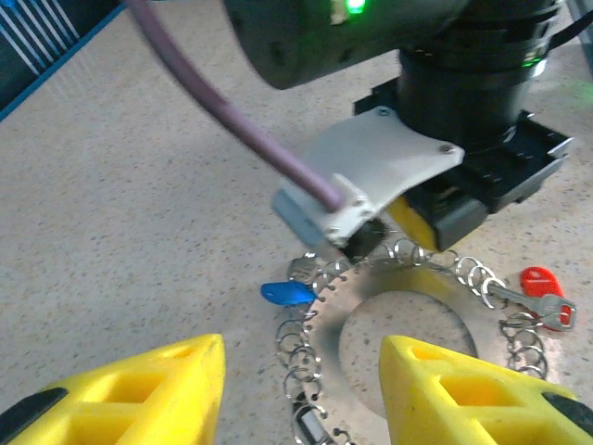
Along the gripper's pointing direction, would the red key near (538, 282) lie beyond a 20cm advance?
No.
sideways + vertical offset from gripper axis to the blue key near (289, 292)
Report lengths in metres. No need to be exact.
It's 0.01m left and 0.09m down in the gripper's frame.
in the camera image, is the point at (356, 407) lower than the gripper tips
Yes.
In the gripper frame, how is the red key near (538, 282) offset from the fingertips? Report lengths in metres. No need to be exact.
Measured from the fingertips in the gripper's own frame, the red key near (538, 282) lies 0.17m right, 0.08m down and 0.14m forward.
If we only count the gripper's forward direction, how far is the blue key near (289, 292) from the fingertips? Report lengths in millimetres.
Estimated 137mm.
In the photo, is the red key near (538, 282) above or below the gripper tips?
The red key near (538, 282) appears above the gripper tips in the photo.
